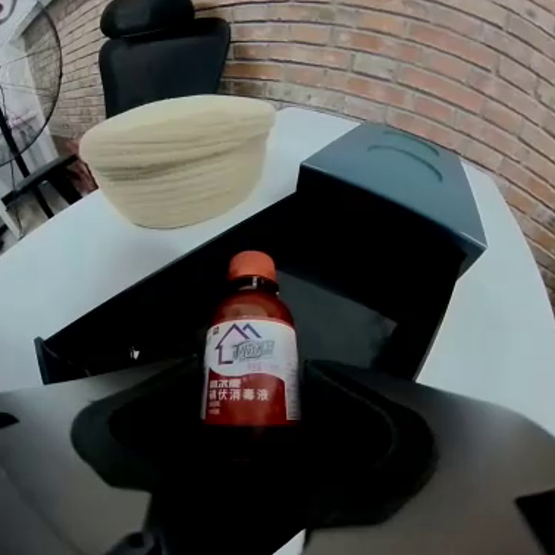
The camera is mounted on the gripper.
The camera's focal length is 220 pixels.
What would you say the width of the bottle near <251, 354> is? 4.2 cm.
What's the distance to the bottle near <251, 354> from the camera position? 9.2 cm.
